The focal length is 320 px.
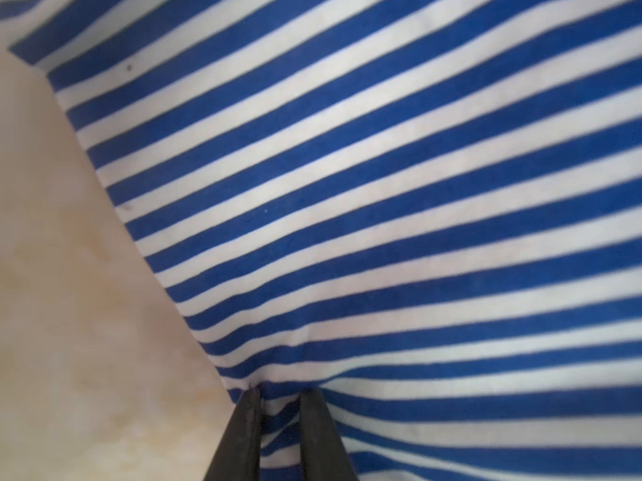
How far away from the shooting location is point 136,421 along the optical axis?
11.7 centimetres

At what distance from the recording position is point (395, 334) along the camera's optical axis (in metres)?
0.086

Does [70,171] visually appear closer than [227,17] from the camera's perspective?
No

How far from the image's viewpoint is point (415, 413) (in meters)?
0.088

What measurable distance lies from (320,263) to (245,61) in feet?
0.160

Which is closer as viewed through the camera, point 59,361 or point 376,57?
point 376,57

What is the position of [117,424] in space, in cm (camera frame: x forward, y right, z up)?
(11.8, -8.1, -6.9)

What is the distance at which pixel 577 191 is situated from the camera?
0.230ft

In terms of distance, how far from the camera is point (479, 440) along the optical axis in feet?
0.283

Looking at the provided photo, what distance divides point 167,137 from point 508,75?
7.5 cm

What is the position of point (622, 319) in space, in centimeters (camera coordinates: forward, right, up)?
(7.4, 5.9, -1.5)

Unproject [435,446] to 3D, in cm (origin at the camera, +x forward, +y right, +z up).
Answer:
(8.9, 2.9, -5.0)

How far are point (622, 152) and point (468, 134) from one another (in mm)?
26

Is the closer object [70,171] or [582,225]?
[582,225]

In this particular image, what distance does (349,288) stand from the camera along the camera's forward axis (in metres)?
0.085

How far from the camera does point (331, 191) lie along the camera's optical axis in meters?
0.078

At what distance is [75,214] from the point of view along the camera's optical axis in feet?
0.320

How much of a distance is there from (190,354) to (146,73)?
0.273 ft

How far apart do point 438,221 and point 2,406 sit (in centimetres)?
18.5

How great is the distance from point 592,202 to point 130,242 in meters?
0.119

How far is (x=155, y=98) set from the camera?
0.236ft
